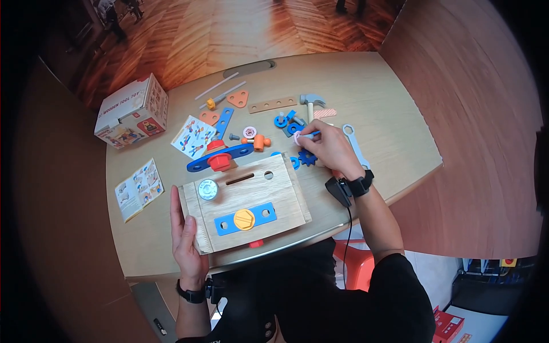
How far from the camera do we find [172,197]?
26.5cm

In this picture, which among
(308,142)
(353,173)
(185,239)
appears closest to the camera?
(185,239)

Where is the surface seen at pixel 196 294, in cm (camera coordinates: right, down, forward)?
(-15.8, 23.1, 24.5)

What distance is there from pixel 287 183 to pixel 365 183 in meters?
0.148

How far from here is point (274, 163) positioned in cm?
29.7

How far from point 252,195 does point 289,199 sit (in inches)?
2.39

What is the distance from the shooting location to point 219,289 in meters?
0.267

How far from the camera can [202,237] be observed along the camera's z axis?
25.7 centimetres

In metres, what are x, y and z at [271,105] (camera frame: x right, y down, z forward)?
(-0.023, -0.184, 0.462)

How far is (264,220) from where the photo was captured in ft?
0.885

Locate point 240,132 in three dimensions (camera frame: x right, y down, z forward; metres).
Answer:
(-0.100, -0.099, 0.433)

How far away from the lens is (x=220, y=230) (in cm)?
25.9

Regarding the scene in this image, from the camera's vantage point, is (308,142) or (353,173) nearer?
(353,173)

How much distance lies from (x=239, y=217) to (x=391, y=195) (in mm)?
416

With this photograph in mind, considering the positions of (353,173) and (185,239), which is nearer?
(185,239)

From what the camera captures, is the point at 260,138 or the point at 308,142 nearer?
the point at 308,142

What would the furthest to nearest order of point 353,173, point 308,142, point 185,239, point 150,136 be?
point 150,136 → point 308,142 → point 353,173 → point 185,239

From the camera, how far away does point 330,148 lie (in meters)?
0.320

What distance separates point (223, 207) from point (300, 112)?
1.084 feet

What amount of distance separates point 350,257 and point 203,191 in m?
0.818

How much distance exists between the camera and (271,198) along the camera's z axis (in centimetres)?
28.2

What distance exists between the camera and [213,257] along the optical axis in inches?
14.07

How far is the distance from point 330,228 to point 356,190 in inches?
5.05
